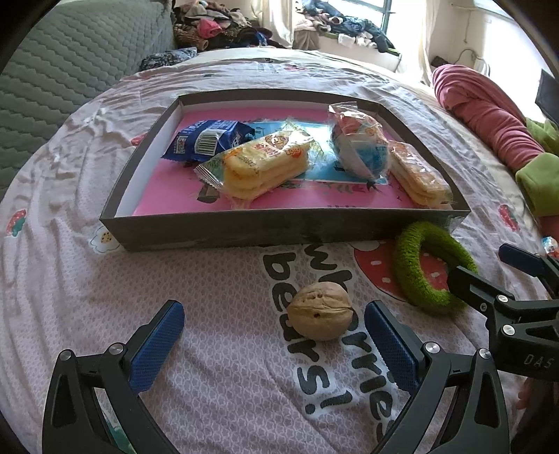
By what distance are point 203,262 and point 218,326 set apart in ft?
0.145

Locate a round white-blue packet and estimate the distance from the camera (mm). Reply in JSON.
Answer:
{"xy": [360, 147], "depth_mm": 159}

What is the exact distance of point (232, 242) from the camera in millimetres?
139

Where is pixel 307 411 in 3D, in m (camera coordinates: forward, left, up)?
(0.082, -0.016, -0.085)

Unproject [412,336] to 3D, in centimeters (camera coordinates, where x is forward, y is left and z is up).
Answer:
(7.2, -5.8, -4.1)

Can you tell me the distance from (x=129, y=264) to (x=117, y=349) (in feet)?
0.275

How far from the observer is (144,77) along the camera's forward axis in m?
0.432

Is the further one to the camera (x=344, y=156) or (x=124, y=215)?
(x=344, y=156)

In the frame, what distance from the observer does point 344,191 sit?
175mm

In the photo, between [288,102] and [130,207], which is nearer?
[130,207]

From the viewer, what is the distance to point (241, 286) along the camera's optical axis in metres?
0.128

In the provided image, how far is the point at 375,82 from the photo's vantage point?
470 mm

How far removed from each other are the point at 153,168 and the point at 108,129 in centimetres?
20.2

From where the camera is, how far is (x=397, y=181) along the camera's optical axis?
0.190 meters

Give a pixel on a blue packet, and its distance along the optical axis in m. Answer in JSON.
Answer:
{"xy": [206, 139], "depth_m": 0.169}

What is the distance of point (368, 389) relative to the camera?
87 millimetres

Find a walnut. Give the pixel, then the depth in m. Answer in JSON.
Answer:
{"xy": [319, 310], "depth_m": 0.102}

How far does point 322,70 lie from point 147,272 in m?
0.672

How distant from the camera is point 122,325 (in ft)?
0.328
